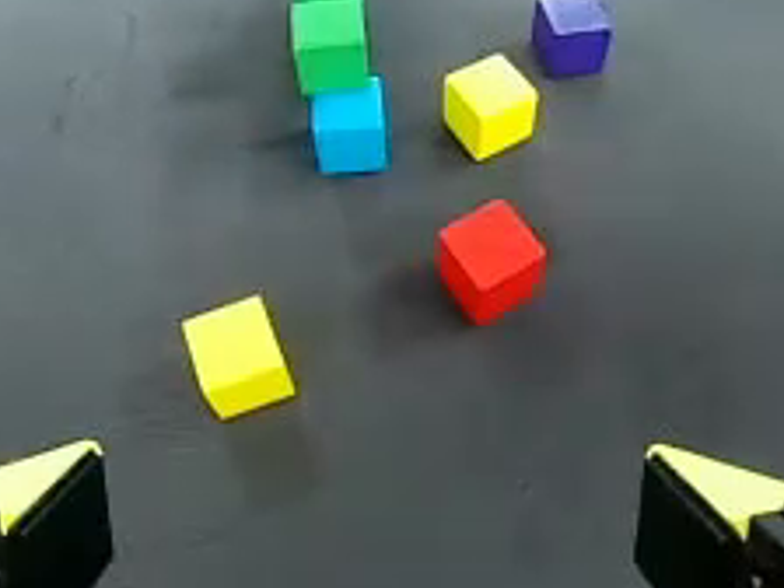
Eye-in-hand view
camera proximity the yellow cube near (232, 344) vs the green cube near (323, 29) ... The yellow cube.
width of the yellow cube near (232, 344) in scene ... 30 mm.
sensor-to-purple cube near (572, 22) distance ... 341 mm.
